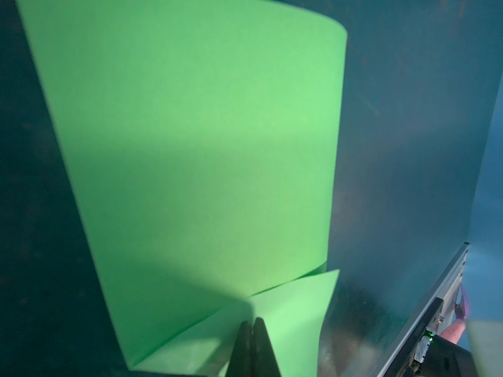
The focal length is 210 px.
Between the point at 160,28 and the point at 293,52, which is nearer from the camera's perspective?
the point at 160,28

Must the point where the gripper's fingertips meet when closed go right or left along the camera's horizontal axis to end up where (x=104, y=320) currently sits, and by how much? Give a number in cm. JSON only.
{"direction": "left", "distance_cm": 4.1}

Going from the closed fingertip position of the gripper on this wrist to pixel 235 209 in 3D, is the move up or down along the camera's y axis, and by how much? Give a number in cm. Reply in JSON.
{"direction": "up", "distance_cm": 4.8}

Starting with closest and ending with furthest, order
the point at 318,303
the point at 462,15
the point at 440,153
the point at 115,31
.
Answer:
the point at 115,31, the point at 318,303, the point at 462,15, the point at 440,153

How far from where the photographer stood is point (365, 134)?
125mm

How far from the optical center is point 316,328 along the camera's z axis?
0.128 metres

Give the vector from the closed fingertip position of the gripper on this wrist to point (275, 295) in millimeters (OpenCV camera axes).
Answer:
(12, -7, 8)

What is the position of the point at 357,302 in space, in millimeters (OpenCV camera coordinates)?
(82, 82, 158)

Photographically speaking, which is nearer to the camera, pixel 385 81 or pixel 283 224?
pixel 283 224

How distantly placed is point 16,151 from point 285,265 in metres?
0.097

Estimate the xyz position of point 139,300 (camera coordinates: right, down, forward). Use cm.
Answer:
(-3.4, 3.2, 6.3)

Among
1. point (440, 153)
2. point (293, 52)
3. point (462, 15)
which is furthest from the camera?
point (440, 153)

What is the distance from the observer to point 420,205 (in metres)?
0.208

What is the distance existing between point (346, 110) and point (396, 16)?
65mm

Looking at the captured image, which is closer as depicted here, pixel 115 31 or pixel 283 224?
pixel 115 31

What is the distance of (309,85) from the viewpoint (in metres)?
0.089

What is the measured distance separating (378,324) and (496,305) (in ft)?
1.554

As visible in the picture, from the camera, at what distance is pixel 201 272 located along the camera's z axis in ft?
0.243

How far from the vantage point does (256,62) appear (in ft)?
0.240

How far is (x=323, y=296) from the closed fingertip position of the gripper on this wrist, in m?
0.058

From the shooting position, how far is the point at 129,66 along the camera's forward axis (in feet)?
0.180

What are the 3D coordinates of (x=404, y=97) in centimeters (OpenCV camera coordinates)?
(10.5, -5.8, 14.7)

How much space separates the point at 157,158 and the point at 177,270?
0.035 meters

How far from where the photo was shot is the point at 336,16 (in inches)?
3.65

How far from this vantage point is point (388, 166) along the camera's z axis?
15.1 cm

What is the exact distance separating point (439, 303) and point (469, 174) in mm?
198

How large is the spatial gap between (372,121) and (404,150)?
57 mm
